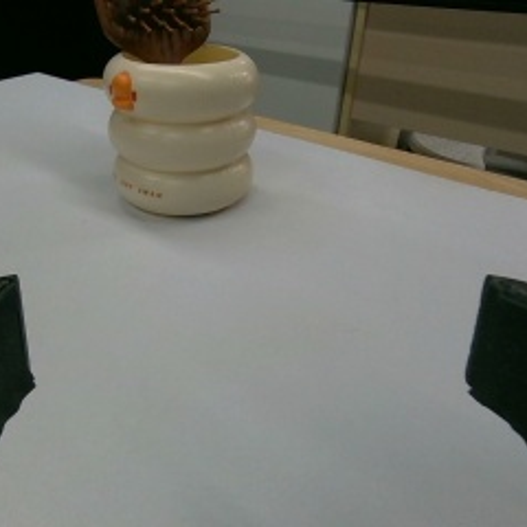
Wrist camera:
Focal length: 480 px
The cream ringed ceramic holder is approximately 9.4 cm in width.
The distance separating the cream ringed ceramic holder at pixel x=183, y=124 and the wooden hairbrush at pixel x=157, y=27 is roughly 6.8 cm.
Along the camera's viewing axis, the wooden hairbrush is 30.4 cm out.
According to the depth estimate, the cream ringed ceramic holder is 29.4 cm from the camera.
